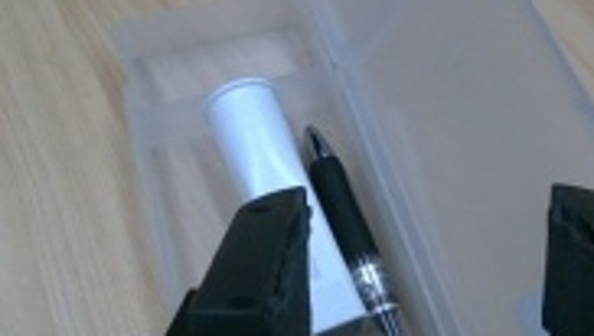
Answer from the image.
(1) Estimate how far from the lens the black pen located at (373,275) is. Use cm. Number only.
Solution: 21.4
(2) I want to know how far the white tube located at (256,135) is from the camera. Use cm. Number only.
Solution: 22.9
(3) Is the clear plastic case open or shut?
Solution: Open
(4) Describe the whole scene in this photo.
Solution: A translucent plastic case lies open on a light wood-grain surface, with a white tube and a black pen with silver parts side by side inside it. Black gripper fingers reach into view from the lower part and right edge of the picture.
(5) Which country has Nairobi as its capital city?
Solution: Nairobi is the capital of Kenya.
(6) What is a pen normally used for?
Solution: Writing or drawing
